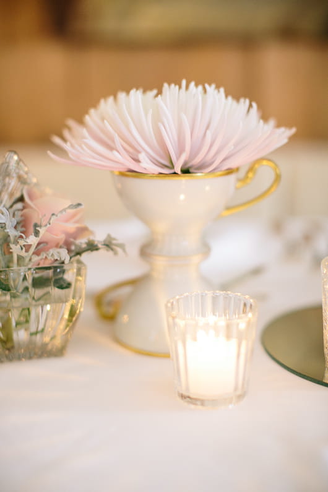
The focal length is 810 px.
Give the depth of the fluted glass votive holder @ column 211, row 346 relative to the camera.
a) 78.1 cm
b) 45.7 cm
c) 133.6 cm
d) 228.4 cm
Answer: b)
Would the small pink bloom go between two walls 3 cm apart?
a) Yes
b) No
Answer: b)
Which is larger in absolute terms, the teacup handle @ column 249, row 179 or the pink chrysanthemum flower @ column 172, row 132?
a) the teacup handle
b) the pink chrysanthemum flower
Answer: b)
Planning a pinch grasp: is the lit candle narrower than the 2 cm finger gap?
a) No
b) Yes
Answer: a)
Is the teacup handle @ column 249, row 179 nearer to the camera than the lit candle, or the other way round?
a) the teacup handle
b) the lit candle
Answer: b)
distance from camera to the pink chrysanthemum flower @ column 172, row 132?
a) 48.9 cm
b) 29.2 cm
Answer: a)
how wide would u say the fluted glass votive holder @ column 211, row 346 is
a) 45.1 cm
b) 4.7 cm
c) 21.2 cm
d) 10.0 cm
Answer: b)
